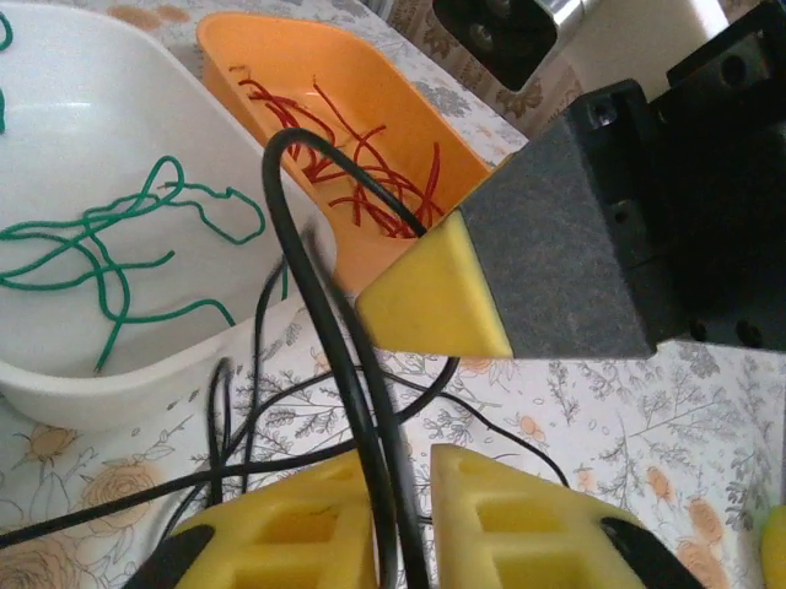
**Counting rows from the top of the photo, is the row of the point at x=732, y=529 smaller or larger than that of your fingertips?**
larger

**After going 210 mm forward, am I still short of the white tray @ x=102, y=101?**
yes

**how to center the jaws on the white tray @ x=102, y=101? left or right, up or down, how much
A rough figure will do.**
left by 200 mm, up by 50 mm

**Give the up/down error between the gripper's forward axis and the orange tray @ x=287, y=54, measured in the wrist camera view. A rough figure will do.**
up by 80 mm

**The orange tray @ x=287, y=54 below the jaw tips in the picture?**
no

